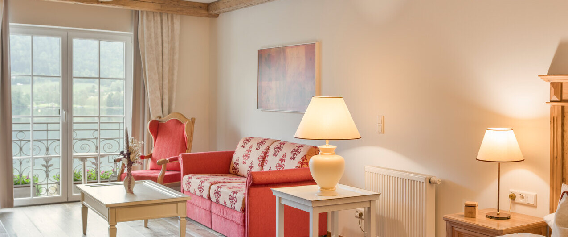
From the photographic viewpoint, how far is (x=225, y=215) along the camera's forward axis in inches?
196

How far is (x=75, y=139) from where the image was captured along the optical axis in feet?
21.7

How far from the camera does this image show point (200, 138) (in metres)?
7.34

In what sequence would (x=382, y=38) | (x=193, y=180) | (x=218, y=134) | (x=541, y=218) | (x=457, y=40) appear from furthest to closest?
(x=218, y=134)
(x=193, y=180)
(x=382, y=38)
(x=457, y=40)
(x=541, y=218)

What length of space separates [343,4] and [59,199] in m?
4.01

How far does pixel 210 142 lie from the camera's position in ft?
24.2

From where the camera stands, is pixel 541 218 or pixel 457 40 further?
pixel 457 40

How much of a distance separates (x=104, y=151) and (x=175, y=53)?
4.77 ft

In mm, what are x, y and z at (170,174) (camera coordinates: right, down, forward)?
(-1210, 603, 6062)

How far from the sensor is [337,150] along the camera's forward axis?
16.5ft

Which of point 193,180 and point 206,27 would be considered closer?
point 193,180

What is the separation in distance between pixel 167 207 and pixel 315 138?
54.1 inches

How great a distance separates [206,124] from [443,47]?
4.10 meters

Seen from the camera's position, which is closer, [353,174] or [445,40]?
[445,40]

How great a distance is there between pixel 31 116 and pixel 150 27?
5.49 feet

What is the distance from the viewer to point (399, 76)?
432 cm

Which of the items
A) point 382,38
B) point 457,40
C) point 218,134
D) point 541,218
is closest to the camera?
point 541,218

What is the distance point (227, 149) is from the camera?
6930 millimetres

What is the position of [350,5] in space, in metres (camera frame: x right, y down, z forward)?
(0.57, -0.97, 4.83)

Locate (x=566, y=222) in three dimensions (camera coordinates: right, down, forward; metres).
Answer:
(1.33, 0.49, 2.59)

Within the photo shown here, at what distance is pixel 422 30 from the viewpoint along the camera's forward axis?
409 cm

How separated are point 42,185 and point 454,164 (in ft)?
15.5

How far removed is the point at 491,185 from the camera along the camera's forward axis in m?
3.57
